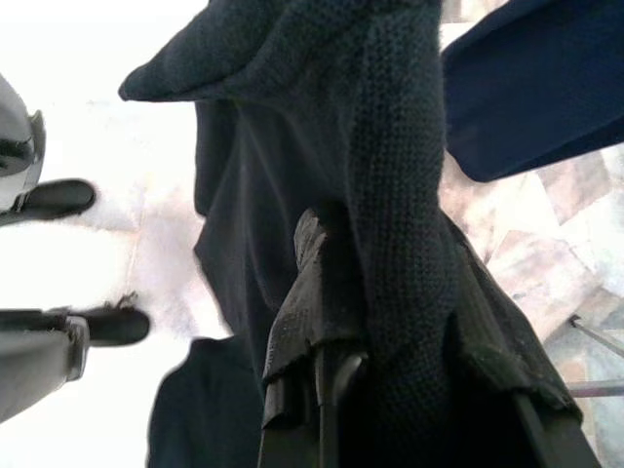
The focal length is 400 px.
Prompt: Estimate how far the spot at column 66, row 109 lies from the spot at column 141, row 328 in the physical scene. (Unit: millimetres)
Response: About 429 millimetres.

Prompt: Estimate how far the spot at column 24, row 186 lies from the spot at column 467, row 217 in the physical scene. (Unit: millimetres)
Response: About 844 millimetres.

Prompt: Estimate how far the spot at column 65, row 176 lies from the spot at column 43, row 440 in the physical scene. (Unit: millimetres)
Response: About 446 millimetres.

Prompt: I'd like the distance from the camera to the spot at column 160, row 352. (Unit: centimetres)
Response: It's 69.6 centimetres away.

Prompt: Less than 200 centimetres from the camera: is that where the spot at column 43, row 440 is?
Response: Yes.

